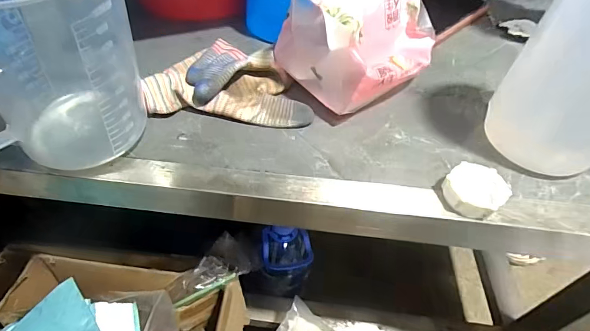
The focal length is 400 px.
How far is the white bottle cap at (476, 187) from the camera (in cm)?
28.6
